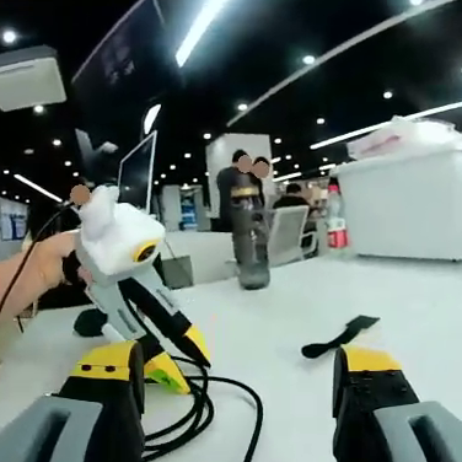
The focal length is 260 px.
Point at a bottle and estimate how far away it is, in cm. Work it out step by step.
Location: (247, 213)
Edges: (232, 232), (267, 230)
Span in pixels = √((267 − 232)² + (232 − 230)²) = 35 px
Physical span ≈ 7.8 cm
Depth = focal length × physical span / span in pixels = 260 × 7.8 / 35 = 57.9 cm
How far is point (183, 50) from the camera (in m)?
2.227
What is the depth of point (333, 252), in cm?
77.4
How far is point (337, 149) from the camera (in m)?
5.213
